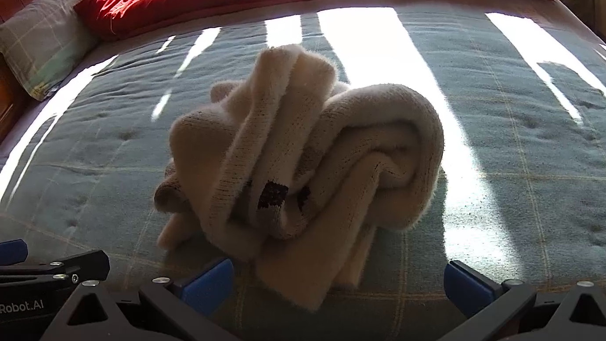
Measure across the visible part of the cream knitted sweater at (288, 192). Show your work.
Real size ≈ 19.2 cm
Endpoints: (255, 270), (337, 78)
Size in the image = sqrt((337 - 255)^2 + (270 - 78)^2) = 209 px
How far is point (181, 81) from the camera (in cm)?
60.6
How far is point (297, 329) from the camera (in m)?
0.289
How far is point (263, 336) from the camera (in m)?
0.290
